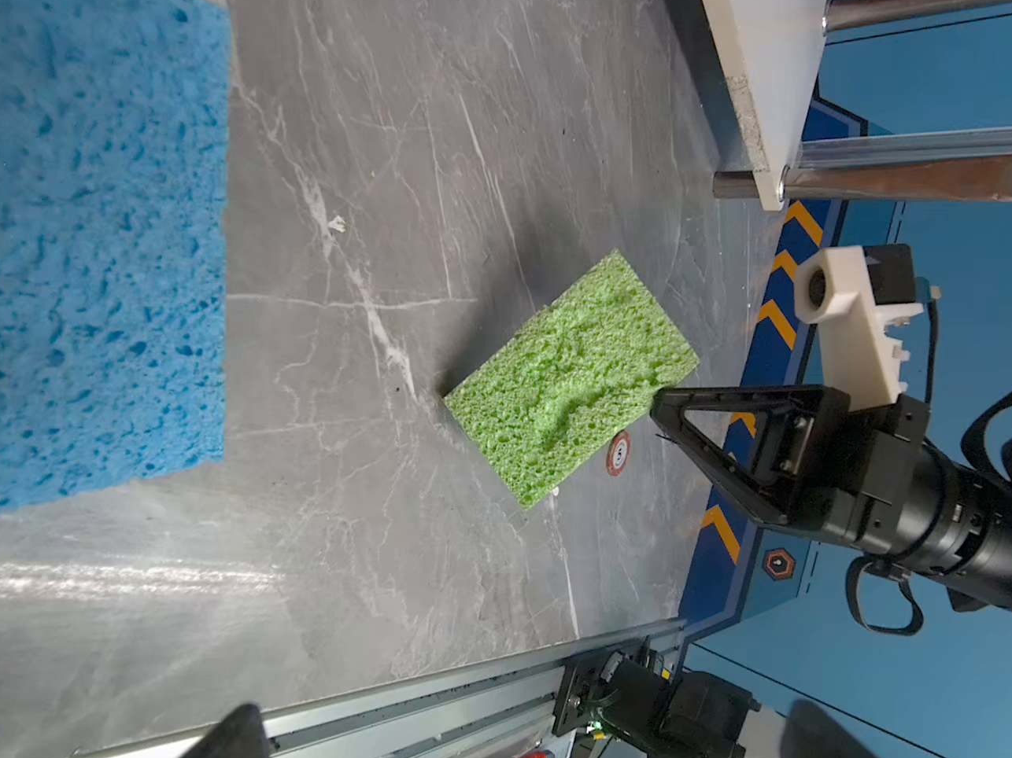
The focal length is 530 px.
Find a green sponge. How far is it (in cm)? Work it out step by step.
Pixel: (571, 379)
Endpoints: (481, 454), (660, 306)
Size in the image = √((660 - 481)² + (454 - 306)²) = 232 px
Physical size ≈ 11.8 cm
Depth = focal length · physical size / size in the image = 530 · 11.8 / 232 = 27.0 cm
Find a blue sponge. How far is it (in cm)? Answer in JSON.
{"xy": [3, 239], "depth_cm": 11.3}
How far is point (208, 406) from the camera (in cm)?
16.6
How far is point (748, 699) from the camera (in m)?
0.49
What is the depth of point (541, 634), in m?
0.44
